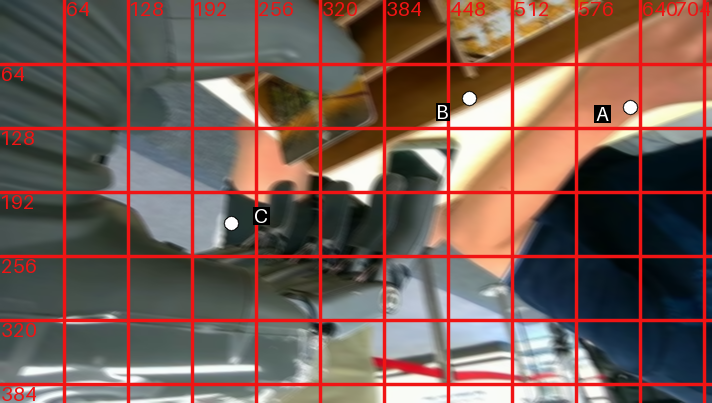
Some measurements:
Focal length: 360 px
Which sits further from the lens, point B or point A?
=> Point A
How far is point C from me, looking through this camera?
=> About 70.6 cm
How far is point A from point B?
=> About 22.6 cm
